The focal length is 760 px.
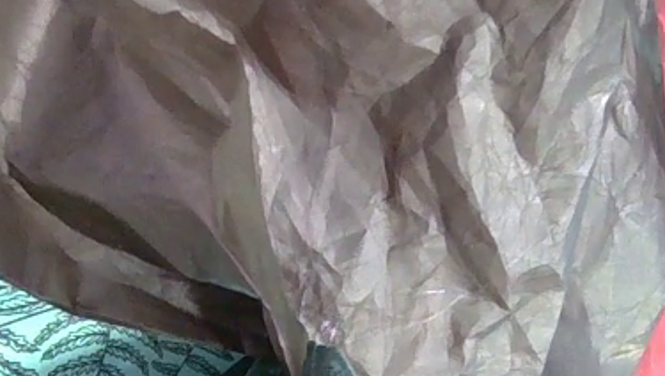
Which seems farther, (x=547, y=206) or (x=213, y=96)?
(x=547, y=206)

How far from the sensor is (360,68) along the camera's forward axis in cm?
13.9

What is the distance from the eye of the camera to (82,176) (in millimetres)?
116

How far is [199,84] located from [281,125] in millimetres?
16

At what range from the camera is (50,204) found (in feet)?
0.375

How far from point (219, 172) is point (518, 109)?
6.8cm

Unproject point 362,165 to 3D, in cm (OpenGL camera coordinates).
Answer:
(0.6, 0.4, -14.5)

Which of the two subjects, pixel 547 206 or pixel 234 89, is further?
pixel 547 206

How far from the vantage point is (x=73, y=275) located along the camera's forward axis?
11.9 centimetres

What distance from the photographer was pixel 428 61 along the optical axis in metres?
0.143

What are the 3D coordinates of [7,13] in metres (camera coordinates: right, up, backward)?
(-0.045, 0.024, -0.107)

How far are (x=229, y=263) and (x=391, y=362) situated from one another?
2.03 inches

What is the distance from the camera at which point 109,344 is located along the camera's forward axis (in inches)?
5.94

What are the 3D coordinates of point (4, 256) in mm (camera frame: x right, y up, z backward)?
(-49, -10, -112)

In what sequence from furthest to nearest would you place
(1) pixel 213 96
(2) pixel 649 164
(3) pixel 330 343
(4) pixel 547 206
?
(2) pixel 649 164
(4) pixel 547 206
(3) pixel 330 343
(1) pixel 213 96

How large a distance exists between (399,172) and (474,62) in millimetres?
25

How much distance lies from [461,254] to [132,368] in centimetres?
7.3

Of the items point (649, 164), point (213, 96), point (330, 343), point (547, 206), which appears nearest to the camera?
point (213, 96)

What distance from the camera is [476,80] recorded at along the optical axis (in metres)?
0.149

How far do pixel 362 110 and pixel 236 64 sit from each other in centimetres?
2.9

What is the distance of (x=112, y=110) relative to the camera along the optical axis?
11.8cm

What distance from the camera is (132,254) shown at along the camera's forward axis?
122mm

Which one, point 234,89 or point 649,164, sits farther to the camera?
point 649,164
